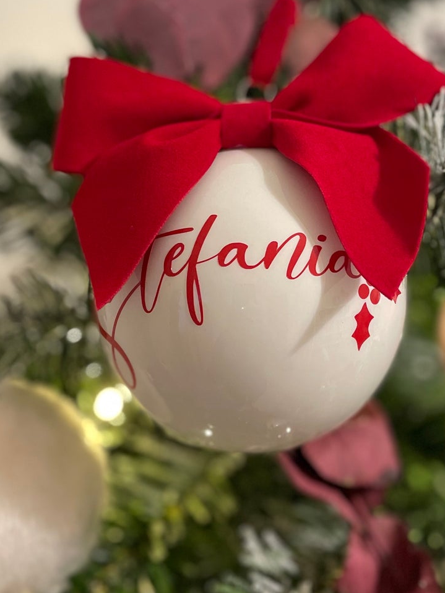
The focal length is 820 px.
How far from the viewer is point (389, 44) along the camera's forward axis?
29cm

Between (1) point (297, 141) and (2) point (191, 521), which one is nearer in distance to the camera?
(1) point (297, 141)

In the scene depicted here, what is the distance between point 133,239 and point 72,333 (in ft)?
0.47

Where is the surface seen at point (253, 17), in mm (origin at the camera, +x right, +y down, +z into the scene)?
(16, -146, 413)

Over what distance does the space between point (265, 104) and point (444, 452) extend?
307 mm

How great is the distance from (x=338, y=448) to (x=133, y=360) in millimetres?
126

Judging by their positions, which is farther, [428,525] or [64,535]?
[428,525]

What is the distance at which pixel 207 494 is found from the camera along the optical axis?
0.48 meters

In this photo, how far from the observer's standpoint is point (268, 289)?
26cm

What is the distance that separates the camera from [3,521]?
0.35 meters

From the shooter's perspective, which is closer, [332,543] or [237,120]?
[237,120]

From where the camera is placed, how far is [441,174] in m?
0.30

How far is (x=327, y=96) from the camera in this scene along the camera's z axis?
30cm

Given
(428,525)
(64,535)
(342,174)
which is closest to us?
(342,174)

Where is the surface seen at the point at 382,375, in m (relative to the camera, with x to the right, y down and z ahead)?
(0.06, 0.03, 0.30)

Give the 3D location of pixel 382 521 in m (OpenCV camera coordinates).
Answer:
(0.07, 0.10, 0.38)

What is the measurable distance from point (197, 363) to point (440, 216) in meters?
0.12

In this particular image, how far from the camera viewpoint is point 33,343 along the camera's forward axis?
402mm

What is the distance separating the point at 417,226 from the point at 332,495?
0.49 feet

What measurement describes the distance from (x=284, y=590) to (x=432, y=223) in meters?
0.17

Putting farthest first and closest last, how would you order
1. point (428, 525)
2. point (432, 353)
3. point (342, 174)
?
point (432, 353) > point (428, 525) > point (342, 174)

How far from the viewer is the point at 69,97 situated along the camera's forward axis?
12.7 inches

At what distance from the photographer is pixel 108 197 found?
29cm
